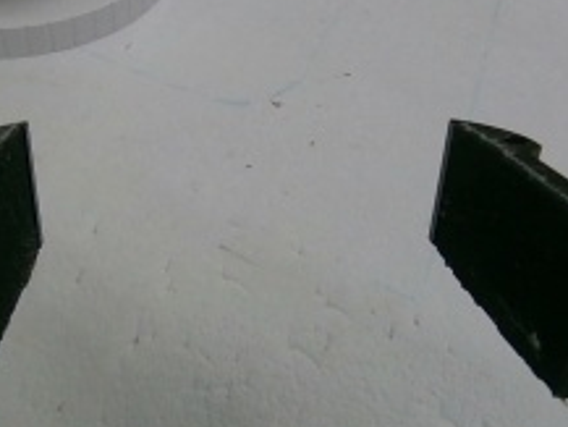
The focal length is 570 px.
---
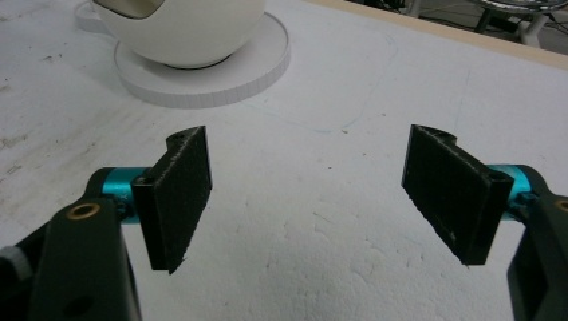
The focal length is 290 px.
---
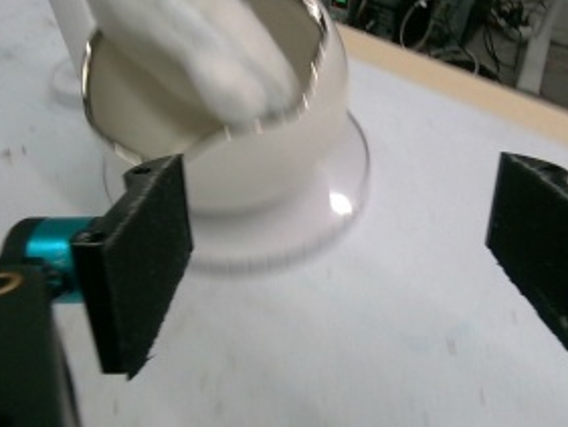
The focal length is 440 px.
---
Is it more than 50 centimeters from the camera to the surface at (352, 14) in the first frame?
Nope.
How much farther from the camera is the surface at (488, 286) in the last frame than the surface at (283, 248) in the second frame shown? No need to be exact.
7 centimeters.
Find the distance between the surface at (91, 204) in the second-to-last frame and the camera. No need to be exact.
7 centimeters.
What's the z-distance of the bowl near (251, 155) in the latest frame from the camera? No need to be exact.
18 centimeters.
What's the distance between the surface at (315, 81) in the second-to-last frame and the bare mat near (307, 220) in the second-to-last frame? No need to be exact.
14 centimeters.
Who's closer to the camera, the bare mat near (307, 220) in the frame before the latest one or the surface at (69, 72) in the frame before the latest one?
The bare mat near (307, 220) in the frame before the latest one.
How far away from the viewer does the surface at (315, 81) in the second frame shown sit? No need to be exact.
26 centimeters.
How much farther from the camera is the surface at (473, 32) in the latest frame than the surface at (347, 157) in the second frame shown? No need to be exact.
139 centimeters.
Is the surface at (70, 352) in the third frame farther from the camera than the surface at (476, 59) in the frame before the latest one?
Nope.
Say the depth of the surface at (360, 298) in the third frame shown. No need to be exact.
23 centimeters.
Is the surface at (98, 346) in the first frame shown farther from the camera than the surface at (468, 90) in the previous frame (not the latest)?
Nope.
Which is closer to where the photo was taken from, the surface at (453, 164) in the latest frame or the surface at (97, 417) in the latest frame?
The surface at (97, 417) in the latest frame.
